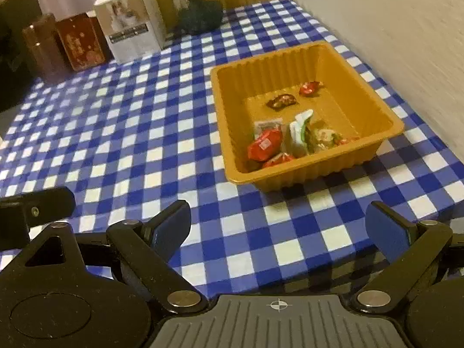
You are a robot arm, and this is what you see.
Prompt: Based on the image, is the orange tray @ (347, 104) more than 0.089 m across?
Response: Yes.

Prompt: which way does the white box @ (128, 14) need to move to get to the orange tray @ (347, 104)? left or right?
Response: right

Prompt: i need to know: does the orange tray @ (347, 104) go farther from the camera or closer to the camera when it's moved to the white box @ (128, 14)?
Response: farther

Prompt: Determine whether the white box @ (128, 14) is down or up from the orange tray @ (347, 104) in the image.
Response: up

